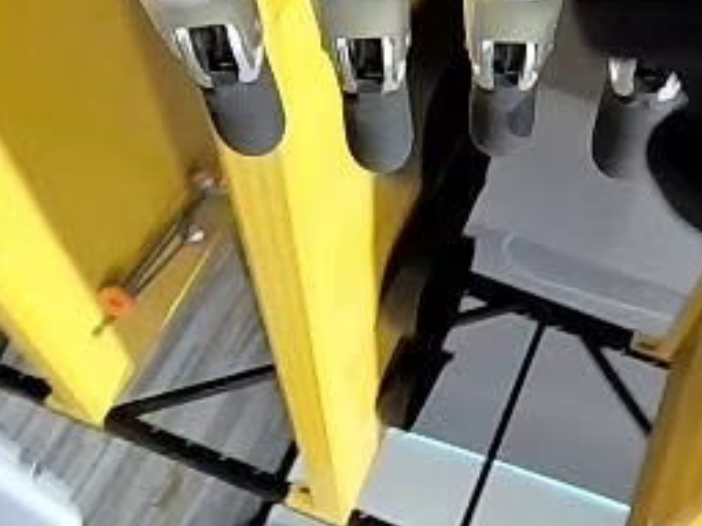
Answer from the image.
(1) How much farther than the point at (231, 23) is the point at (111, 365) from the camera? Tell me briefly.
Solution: Roughly 37.1 inches farther from the camera.
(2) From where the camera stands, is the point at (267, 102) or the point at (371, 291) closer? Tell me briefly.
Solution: Should be the point at (267, 102).
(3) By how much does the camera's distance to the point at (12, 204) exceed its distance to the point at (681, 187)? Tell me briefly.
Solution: Roughly 29.8 inches farther from the camera.
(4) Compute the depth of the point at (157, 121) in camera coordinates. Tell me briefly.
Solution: About 39.5 inches from the camera.
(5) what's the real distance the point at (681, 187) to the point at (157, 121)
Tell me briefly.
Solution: Best guess: 38.6 inches.
